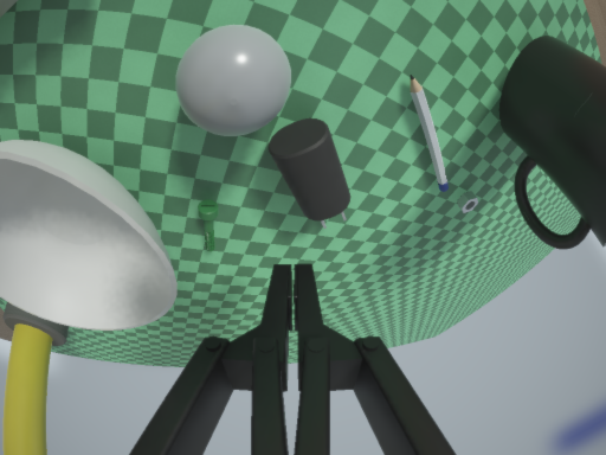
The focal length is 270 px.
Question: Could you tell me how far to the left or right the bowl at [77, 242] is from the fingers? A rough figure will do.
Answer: Left 144mm

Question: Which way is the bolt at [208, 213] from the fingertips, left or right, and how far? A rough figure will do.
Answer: Left 45mm

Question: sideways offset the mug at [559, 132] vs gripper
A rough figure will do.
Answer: Right 139mm

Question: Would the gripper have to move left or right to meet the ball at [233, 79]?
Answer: Left

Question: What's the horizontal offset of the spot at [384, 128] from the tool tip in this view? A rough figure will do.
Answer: Right 48mm

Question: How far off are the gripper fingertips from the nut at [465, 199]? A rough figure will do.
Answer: 163mm

